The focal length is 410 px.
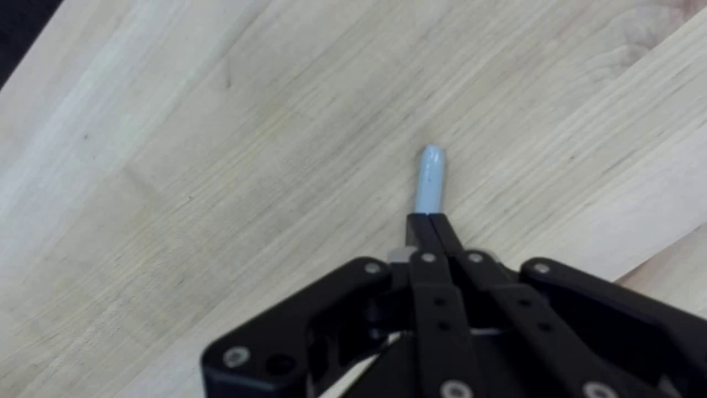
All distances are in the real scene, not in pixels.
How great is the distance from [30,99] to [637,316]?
26.5cm

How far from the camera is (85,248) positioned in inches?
8.90

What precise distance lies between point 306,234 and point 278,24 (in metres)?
0.102

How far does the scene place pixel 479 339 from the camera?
0.308 ft

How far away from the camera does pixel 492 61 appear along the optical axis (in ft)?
0.591

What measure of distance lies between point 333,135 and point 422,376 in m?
0.140

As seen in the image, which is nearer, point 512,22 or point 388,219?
point 512,22

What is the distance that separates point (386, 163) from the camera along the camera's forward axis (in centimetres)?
19.8

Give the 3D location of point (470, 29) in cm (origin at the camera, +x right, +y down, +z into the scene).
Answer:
(5.0, -7.5, 17.7)

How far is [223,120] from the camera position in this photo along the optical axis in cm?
19.8

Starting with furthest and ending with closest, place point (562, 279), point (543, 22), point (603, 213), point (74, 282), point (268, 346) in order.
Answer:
1. point (74, 282)
2. point (603, 213)
3. point (543, 22)
4. point (562, 279)
5. point (268, 346)

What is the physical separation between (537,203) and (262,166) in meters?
0.138

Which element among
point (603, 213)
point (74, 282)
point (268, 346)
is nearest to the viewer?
point (268, 346)

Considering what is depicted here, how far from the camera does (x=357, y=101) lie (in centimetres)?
19.0

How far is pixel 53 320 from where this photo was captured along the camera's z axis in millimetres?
243

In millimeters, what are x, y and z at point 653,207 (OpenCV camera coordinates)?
(143, 3, 195)

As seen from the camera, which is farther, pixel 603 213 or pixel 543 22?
pixel 603 213

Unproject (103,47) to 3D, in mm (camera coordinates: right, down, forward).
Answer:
(-119, -72, 191)

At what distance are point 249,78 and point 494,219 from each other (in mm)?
137

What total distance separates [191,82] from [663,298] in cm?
26.0

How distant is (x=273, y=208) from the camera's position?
0.210m

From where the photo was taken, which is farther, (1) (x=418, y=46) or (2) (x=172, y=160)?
(2) (x=172, y=160)

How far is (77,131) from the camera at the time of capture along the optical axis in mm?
205
